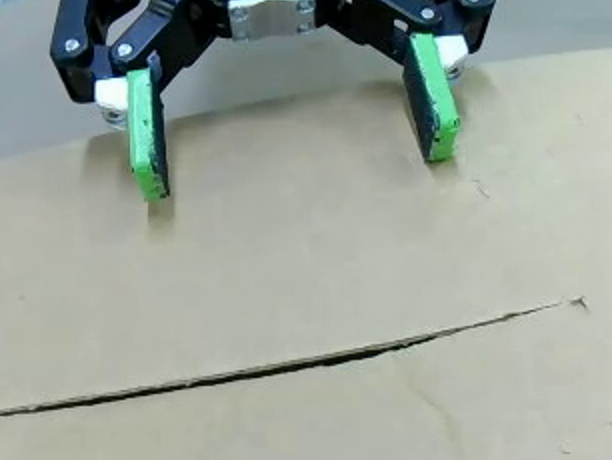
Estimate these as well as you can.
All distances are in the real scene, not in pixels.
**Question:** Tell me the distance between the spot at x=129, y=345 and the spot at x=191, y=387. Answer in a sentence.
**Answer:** As the crow flies, the spot at x=129, y=345 to the spot at x=191, y=387 is 24 mm.

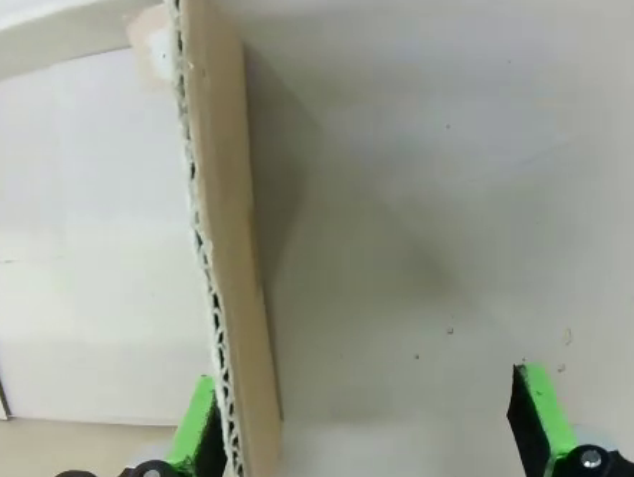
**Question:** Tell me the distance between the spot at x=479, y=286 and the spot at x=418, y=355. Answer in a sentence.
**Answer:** As the crow flies, the spot at x=479, y=286 to the spot at x=418, y=355 is 57 mm.

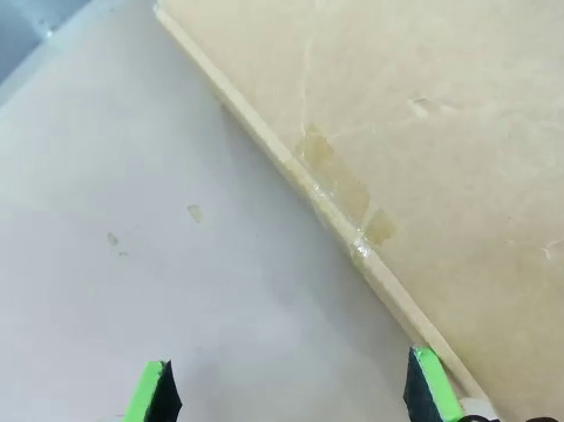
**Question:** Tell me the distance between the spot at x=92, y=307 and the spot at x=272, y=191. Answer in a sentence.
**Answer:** As the crow flies, the spot at x=92, y=307 to the spot at x=272, y=191 is 140 mm.

